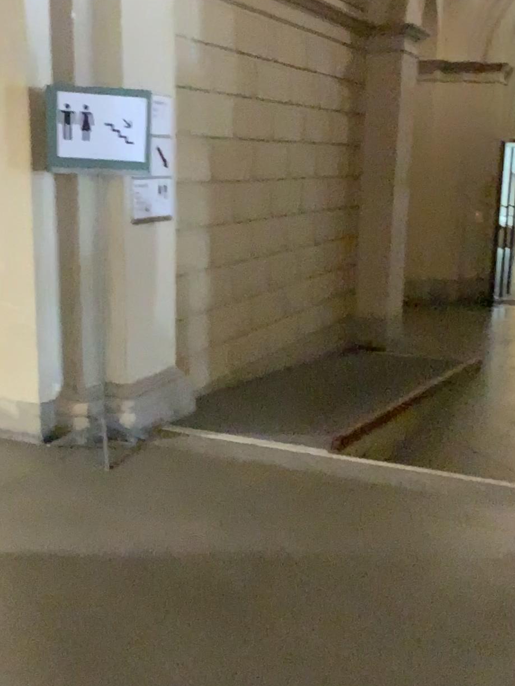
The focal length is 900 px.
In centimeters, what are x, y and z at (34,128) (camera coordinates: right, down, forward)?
(-109, -105, 436)

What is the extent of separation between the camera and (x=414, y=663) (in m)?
2.73

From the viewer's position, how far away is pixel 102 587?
315 cm

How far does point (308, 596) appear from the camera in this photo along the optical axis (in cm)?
314

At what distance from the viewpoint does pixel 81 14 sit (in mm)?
4452

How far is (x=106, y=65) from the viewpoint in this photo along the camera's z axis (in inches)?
179

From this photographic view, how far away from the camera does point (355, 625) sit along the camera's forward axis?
9.66 feet

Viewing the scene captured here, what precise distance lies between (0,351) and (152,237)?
1012 mm

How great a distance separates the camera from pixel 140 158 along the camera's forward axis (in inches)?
173

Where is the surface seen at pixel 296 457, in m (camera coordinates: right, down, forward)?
(0.20, 0.58, 4.56)

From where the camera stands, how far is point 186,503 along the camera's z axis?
395cm

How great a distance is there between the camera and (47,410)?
4.73 m

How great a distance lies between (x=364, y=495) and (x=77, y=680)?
1.82 meters

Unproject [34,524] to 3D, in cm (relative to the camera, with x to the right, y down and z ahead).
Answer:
(-92, 75, 368)
